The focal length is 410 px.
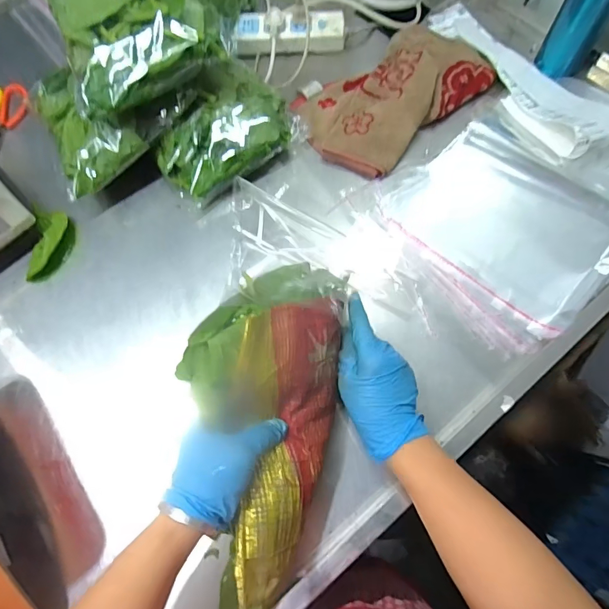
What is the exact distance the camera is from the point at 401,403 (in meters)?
0.39

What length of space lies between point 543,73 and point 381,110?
0.891 ft

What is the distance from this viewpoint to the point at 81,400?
0.48 meters

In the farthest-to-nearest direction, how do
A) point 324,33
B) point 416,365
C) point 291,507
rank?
1. point 324,33
2. point 416,365
3. point 291,507

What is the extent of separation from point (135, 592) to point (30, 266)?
1.438ft

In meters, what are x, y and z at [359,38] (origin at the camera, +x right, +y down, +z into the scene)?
(0.092, -0.445, 0.681)

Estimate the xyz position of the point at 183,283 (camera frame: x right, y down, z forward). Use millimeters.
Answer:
(-157, -27, 526)

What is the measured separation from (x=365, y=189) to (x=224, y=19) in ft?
1.15

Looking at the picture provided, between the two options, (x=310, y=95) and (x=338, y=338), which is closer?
(x=338, y=338)

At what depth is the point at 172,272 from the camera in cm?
53.2

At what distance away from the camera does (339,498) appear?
1.403 ft

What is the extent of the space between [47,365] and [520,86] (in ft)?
2.47

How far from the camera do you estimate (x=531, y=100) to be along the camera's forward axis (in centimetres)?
58.5

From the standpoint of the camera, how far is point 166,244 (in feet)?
1.81

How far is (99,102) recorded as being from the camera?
0.48 meters

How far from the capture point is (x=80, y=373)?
489 mm

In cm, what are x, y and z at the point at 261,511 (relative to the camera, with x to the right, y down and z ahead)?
(-3.6, 17.2, 33.7)

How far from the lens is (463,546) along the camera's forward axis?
32.1 centimetres

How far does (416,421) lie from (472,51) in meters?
0.55

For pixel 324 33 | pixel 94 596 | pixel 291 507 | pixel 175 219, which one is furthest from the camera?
pixel 324 33

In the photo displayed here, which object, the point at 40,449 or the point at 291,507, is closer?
the point at 291,507

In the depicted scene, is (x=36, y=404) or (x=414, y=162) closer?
(x=36, y=404)

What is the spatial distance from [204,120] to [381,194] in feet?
0.85
